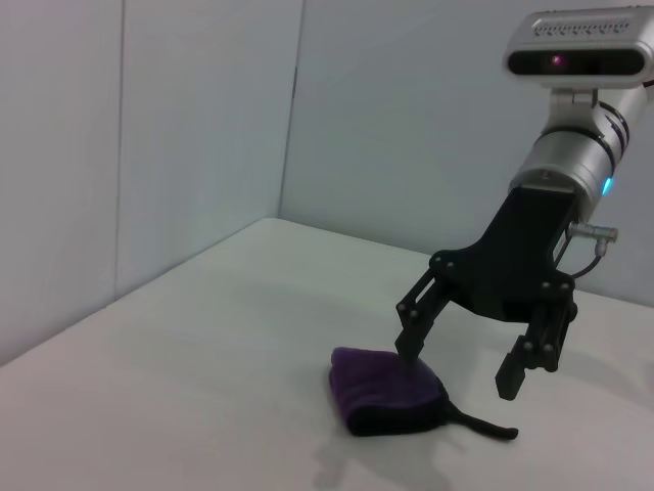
Between the rag and the point at (531, 314), what's closest to the camera?
Answer: Pretty sure it's the point at (531, 314).
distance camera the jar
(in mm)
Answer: There isn't a jar in this view.
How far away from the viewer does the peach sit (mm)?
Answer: I don't see the peach anywhere in the frame.
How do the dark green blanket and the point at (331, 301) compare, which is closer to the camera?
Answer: I can't spot any dark green blanket.
